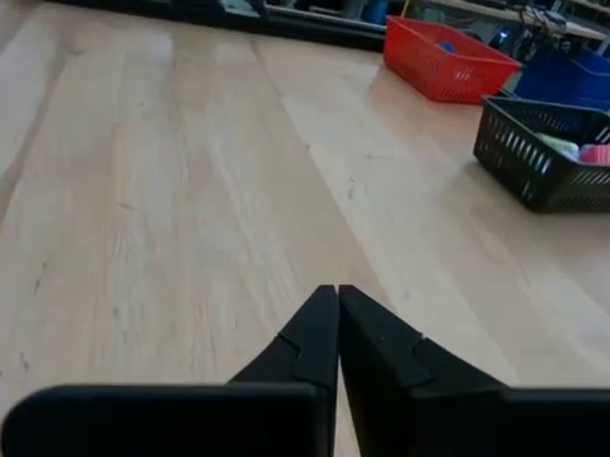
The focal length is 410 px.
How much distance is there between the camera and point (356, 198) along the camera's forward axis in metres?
0.29

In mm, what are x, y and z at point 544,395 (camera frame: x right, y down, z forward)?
(20, 14, 35)

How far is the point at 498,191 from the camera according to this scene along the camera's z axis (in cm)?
34.6

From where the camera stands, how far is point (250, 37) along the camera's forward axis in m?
0.53

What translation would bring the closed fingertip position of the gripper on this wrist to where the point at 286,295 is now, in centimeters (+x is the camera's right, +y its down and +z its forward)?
(-1.7, 1.4, 9.4)

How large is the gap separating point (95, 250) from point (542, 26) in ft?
8.62

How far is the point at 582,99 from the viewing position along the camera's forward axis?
2.43 metres

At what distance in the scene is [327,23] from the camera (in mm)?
582

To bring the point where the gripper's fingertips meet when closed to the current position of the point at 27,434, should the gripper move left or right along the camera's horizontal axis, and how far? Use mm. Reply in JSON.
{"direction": "left", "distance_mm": 33}

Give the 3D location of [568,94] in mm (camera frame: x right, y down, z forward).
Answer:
(1544, -785, 2437)

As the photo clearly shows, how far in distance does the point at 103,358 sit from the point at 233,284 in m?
0.07

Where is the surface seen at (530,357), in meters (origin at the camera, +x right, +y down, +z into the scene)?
(0.114, 0.065, 0.209)

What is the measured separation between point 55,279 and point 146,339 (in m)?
0.05

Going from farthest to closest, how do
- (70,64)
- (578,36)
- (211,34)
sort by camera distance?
(578,36)
(211,34)
(70,64)

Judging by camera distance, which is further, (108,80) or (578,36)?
(578,36)

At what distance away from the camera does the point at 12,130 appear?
0.26 meters

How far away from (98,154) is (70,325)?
5.20 inches

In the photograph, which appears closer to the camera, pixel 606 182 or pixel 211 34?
pixel 606 182

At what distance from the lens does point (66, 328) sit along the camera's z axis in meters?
0.16

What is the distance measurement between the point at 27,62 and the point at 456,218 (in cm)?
36.2

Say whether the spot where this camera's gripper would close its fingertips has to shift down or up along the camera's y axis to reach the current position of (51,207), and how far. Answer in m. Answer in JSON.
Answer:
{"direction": "up", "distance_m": 0.030}

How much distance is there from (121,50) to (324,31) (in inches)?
11.15

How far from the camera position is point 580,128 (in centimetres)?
40.4

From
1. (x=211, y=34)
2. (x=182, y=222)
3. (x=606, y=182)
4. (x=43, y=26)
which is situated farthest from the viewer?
(x=211, y=34)

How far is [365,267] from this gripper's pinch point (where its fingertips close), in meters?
0.13

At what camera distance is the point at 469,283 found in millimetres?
244

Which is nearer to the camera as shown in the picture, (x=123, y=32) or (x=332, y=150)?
(x=332, y=150)
